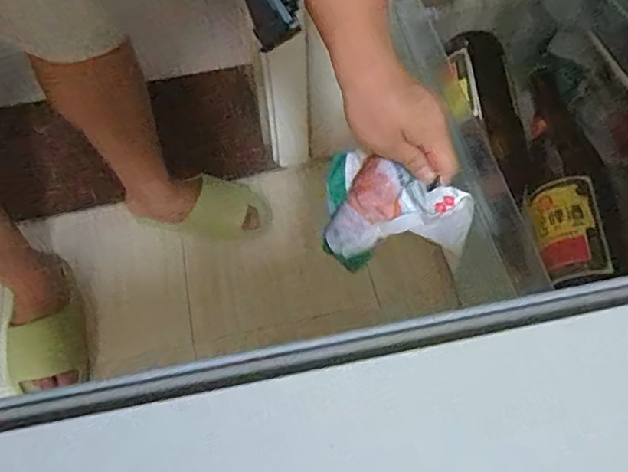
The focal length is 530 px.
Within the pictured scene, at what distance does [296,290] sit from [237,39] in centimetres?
65.5

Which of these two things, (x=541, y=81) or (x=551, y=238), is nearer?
(x=551, y=238)

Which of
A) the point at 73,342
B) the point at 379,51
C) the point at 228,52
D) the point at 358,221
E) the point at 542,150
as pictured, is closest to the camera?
the point at 379,51

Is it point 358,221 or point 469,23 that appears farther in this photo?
point 469,23

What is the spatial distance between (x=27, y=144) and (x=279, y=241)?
501mm

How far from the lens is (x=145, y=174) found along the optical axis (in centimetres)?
78.7

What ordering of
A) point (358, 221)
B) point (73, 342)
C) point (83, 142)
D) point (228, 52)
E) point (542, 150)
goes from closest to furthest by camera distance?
point (358, 221), point (542, 150), point (73, 342), point (83, 142), point (228, 52)

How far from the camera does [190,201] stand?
0.83 m

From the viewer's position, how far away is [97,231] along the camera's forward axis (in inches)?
36.13

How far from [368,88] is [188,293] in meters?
0.57

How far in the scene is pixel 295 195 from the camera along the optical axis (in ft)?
3.10

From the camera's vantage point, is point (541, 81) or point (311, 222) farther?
point (311, 222)

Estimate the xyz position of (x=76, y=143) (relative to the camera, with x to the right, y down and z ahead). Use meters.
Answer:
(-0.454, -0.177, 1.010)

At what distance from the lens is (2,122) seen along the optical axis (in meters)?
0.94

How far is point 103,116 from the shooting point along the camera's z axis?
2.477 feet

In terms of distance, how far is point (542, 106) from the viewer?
56.8 cm

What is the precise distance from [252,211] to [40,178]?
39.4cm

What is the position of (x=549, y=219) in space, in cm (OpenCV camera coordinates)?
(20.6, -1.4, 46.1)

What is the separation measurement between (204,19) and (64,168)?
0.46m

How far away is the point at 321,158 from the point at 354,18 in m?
0.59

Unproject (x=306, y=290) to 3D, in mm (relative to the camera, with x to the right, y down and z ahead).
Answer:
(-12, 88, 857)

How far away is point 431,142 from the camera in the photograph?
40.0cm

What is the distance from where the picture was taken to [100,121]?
29.68 inches
